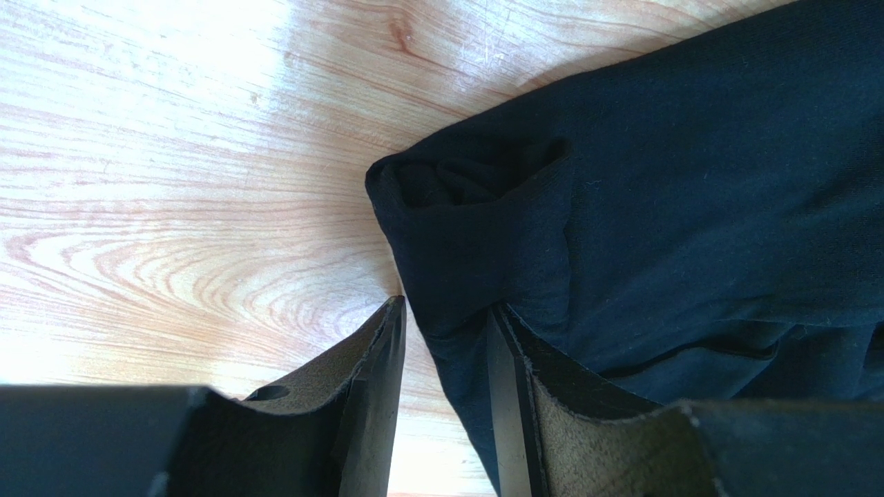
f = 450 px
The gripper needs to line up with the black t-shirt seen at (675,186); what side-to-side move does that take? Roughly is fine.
7 cm right.

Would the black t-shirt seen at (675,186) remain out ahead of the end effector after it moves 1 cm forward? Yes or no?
yes

